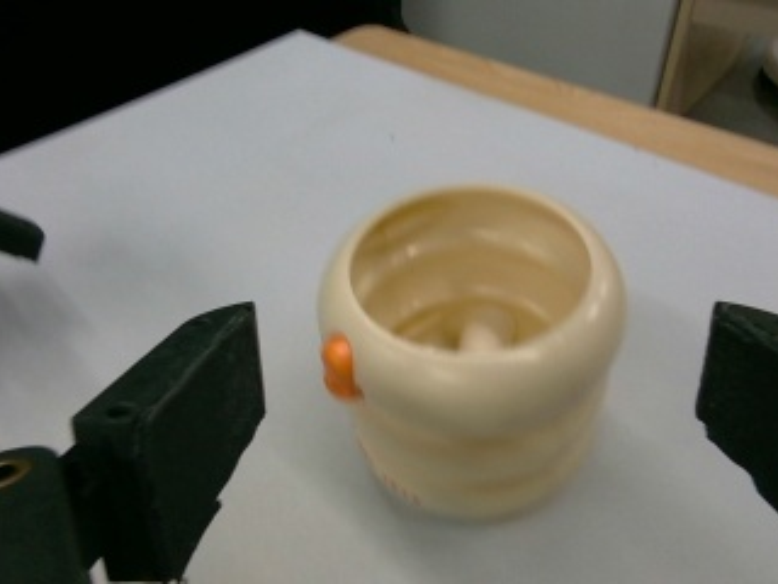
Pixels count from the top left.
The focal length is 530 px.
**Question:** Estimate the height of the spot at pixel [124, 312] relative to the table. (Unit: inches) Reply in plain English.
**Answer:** Measured up from the table, the spot at pixel [124, 312] is at 0.0 in.

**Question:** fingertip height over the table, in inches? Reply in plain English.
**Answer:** The tool tip's height over the table is 5.1 in.

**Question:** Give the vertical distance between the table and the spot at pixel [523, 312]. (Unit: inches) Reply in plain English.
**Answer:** Measured up from the table, the spot at pixel [523, 312] is at 1.7 in.

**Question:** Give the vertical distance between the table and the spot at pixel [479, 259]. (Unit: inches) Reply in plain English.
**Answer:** Measured up from the table, the spot at pixel [479, 259] is at 2.6 in.

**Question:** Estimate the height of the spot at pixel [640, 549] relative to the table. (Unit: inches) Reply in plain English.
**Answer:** Relative to the table, the height of the spot at pixel [640, 549] is 0.0 in.

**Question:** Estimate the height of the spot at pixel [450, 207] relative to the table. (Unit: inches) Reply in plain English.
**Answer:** Relative to the table, the height of the spot at pixel [450, 207] is 3.6 in.

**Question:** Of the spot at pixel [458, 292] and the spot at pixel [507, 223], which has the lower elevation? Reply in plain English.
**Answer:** The one that's lower is the spot at pixel [458, 292].

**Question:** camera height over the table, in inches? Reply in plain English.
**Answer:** The lens's height over the table is 8.5 in.

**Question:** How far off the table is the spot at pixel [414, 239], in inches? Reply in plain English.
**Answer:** The spot at pixel [414, 239] is 3.2 in above the table.

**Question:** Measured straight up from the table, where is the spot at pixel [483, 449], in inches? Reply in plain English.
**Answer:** Measured up from the table, the spot at pixel [483, 449] is at 2.5 in.

